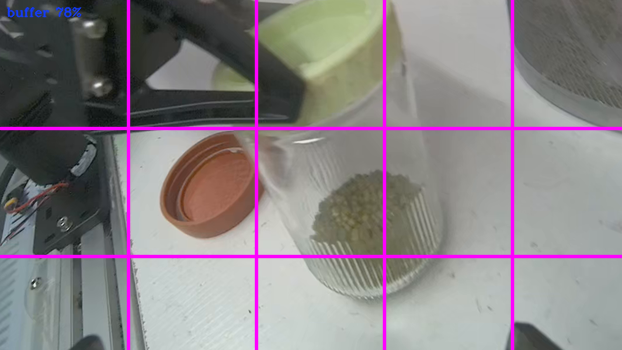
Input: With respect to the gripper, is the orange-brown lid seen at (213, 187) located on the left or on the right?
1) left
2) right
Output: 1
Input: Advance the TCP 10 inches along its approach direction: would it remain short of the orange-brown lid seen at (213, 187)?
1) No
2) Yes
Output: 1
